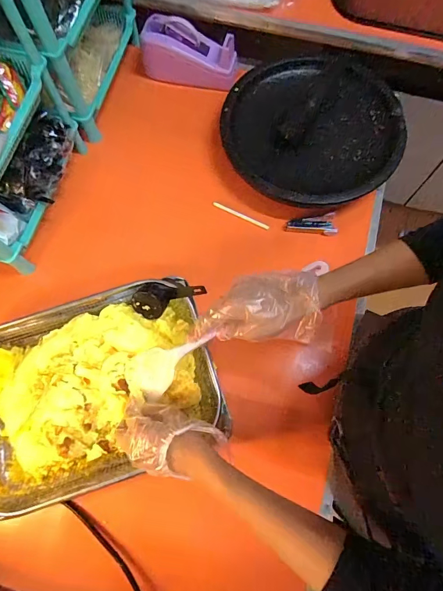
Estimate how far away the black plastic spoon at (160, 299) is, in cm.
57.0
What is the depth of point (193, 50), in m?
0.73
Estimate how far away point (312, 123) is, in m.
0.69
